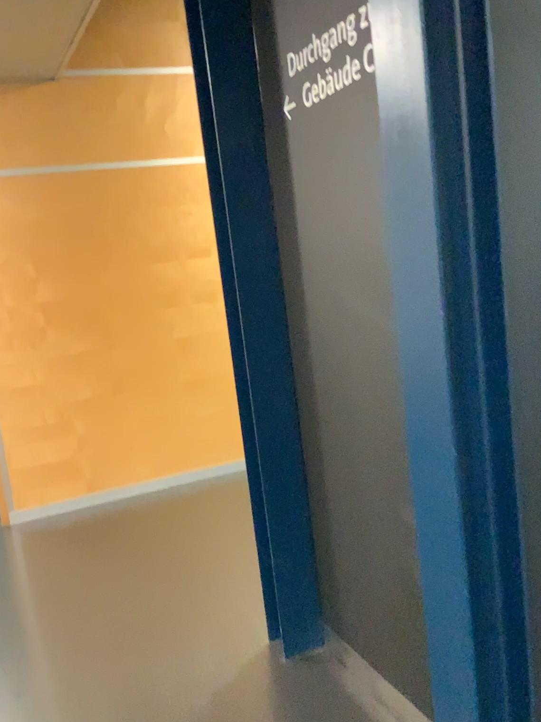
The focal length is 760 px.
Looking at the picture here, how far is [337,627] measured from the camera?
2626 millimetres

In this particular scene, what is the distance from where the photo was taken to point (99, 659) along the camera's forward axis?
276cm

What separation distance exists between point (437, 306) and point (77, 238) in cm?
359

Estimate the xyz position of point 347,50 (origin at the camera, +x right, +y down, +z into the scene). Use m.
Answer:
(0.19, -0.75, 1.86)

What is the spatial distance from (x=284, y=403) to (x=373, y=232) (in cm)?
83

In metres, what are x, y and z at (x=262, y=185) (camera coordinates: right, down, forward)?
(-0.03, -0.56, 2.46)

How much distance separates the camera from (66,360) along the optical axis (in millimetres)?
4693

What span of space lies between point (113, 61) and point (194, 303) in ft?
5.08

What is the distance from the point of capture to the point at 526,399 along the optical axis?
5.42 ft

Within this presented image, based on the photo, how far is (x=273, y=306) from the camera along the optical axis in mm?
2564

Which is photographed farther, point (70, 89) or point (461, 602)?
point (70, 89)

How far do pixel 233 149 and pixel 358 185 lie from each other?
2.01ft

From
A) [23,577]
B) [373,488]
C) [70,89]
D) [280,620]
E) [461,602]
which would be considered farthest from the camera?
[70,89]

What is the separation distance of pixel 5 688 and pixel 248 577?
1.10 meters

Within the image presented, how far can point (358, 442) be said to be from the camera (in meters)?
2.18

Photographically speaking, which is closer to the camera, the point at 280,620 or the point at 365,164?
the point at 365,164

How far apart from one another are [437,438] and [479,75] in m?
0.72

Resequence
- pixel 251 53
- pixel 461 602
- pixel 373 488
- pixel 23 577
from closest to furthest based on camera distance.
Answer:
pixel 461 602
pixel 373 488
pixel 251 53
pixel 23 577

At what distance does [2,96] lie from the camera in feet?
14.5

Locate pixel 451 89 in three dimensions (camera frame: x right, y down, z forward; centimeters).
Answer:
(36, -53, 151)

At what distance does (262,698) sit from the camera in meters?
2.39

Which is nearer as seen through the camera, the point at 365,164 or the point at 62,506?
the point at 365,164

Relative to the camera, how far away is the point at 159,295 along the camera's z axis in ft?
16.0
